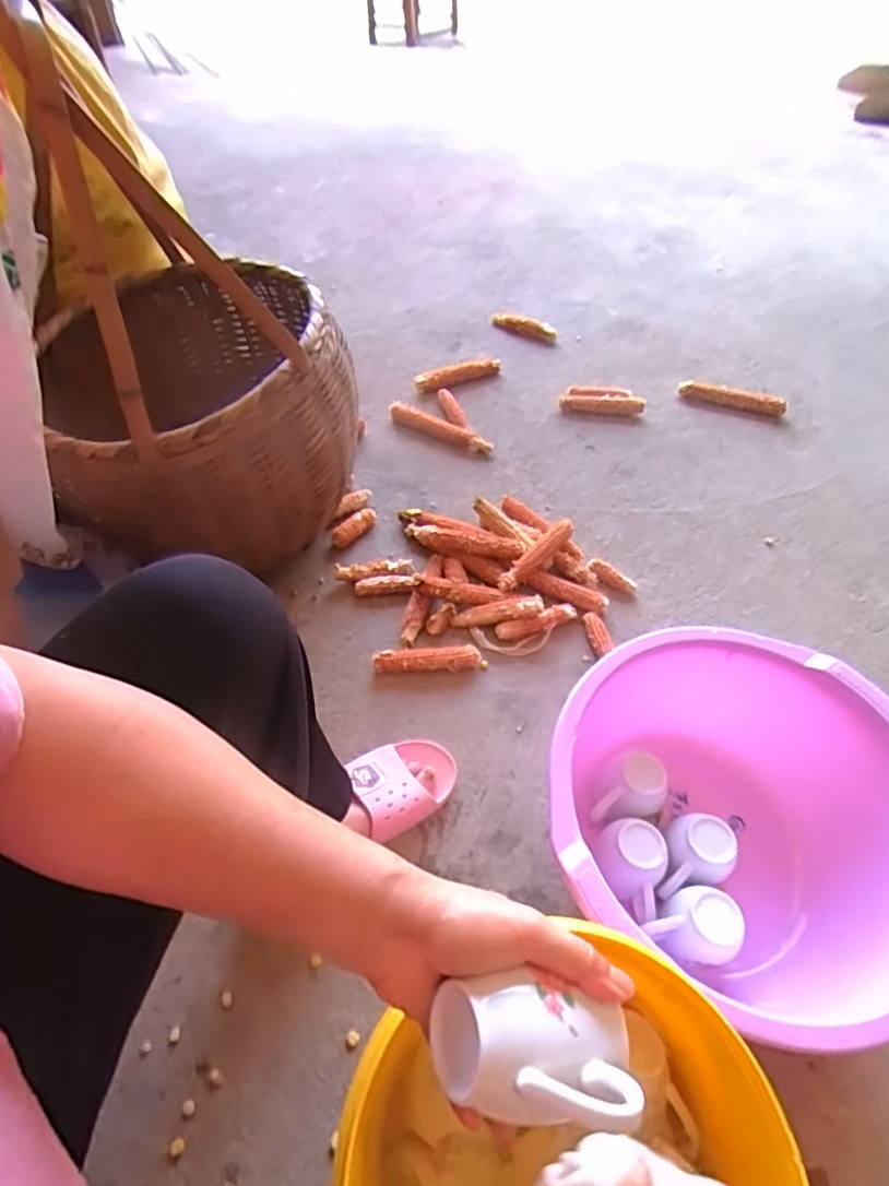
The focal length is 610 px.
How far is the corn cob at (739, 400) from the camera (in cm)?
117.2
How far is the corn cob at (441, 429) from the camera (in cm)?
109.9
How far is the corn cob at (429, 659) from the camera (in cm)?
81.4
